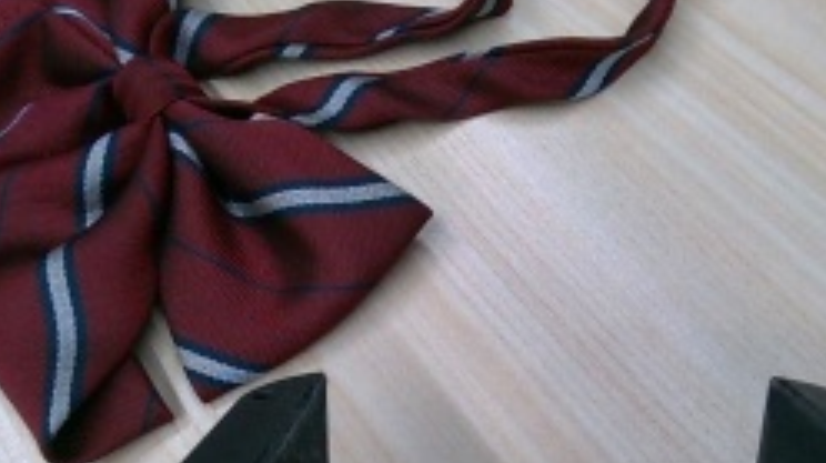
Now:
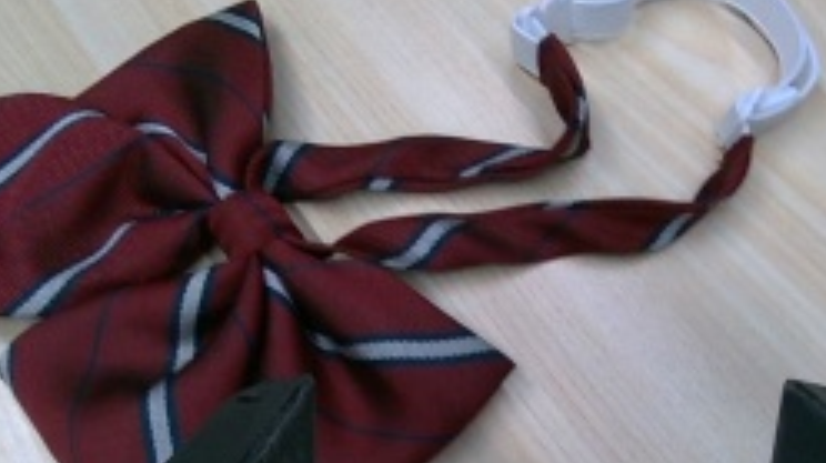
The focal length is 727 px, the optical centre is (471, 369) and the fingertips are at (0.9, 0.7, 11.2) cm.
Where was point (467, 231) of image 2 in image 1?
[383, 88]
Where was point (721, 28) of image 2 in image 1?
out of view
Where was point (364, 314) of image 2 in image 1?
[271, 166]
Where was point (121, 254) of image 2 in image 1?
[23, 130]
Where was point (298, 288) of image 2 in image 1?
[204, 147]
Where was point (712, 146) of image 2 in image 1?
out of view
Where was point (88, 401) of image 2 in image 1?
out of view
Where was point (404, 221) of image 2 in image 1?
[316, 81]
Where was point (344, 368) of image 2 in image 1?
[258, 231]
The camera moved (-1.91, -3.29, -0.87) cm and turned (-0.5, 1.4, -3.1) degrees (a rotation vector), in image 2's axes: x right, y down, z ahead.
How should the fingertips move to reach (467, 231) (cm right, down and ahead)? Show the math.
Match in image 1: (383, 88)
Lens distortion: small
With the camera's turn undone = (383, 88) rotated by (0.5, -1.4, 3.1) degrees = (380, 75)
Disparity in y = 75 − 231 = -156 px
Pixels from centre = 75 − 369 = -294 px
Depth = (focal length × move down − pixels from centre × move ahead) / disparity = (727 × (-3.29) − (-294) × (-0.87)) / (-156) = (-2391.83 − 255.78) / (-156) = -2647.61 / (-156) = 17.0 cm
Right of the camera = (x − centre x) × depth / focal length = (467 − 471) × 17.0 / 727 = -0.1 cm
Down from the camera = (y − centre y) × depth / focal length = (231 − 369) × 17.0 / 727 = -3.2 cm
From the fingertips = (right, down, depth) − fingertips = (-0.1, -3.2, 17.0) − (0.9, 0.7, 11.2) = (-1.0, -3.9, 5.8) cm
Between the fingers? no
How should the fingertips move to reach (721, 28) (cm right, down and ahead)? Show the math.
Match in image 1: out of view, so can't triangulate
Estimated depth ≈ 19.2 cm
Right of the camera = (x − centre x) × depth / focal length = (721 − 471) × 19.2 / 727 = 6.6 cm
Down from the camera = (y − centre y) × depth / focal length = (28 − 369) × 19.2 / 727 = -9.0 cm
From the fingertips = (right, down, depth) − fingertips = (6.6, -9.0, 19.2) − (0.9, 0.7, 11.2) = (5.7, -9.7, 8.0) cm
Between the fingers? no
